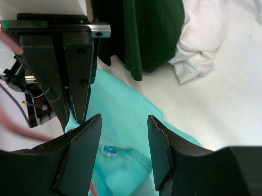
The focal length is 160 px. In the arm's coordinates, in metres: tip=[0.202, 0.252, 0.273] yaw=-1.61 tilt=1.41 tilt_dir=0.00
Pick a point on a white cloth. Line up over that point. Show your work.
White cloth: at (200, 41)
Going straight down, the gripper lands at: (153, 161)
Gap right in the image ≈ 0.144 m
Gap up in the image ≈ 0.267 m
Image right, in the arm's axes = (cos(yaw), sin(yaw)) = (cos(-1.61), sin(-1.61)) = (-0.039, -0.999)
Image up, in the arm's axes = (-sin(yaw), cos(yaw)) = (0.999, -0.039)
Move = gap right · image right + gap up · image up = 0.144 · (-0.039, -0.999) + 0.267 · (0.999, -0.039) = (0.261, -0.154) m
Target = tip + move = (0.202, 0.252) + (0.261, -0.154) = (0.463, 0.098) m
Length of the move = √(0.261² + (-0.154)²) = 0.303 m
Lined up before moving (within 0.02 m)? 0.303 ≥ 0.02, so no
